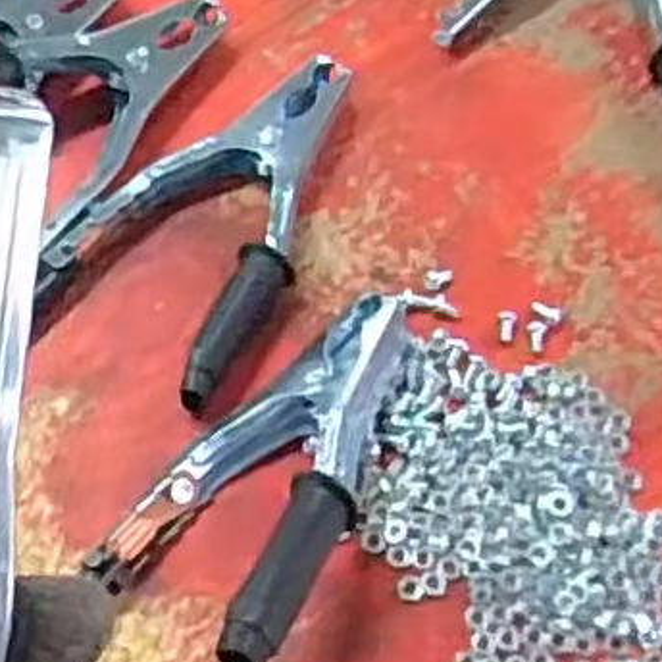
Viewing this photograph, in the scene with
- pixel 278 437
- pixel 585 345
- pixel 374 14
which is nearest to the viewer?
pixel 278 437

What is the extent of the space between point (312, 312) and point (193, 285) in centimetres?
4.6

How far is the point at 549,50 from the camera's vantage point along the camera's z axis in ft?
1.647

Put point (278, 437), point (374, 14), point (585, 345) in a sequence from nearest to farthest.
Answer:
point (278, 437)
point (585, 345)
point (374, 14)

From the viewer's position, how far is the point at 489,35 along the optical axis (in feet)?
1.645

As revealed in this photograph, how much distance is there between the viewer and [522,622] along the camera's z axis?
0.399 meters

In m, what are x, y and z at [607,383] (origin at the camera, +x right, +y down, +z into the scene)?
(0.099, 0.019, 0.442)

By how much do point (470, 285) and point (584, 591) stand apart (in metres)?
0.117

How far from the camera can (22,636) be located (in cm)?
22.5

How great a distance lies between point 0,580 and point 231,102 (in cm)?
30.0

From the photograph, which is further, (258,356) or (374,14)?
(374,14)

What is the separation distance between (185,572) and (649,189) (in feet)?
0.773

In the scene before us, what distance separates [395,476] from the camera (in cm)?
41.0

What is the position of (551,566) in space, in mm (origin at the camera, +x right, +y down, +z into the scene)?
(72, 77, 403)

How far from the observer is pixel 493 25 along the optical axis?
504 millimetres

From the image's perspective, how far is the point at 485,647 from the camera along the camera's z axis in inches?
15.58

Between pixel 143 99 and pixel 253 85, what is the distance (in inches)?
1.98

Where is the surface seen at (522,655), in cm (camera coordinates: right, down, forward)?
(6.1, 10.4, 39.6)

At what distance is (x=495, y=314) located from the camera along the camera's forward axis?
44.4 cm

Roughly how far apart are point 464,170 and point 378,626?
18.0 cm

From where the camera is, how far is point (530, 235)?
1.519ft

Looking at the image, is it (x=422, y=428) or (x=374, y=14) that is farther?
(x=374, y=14)
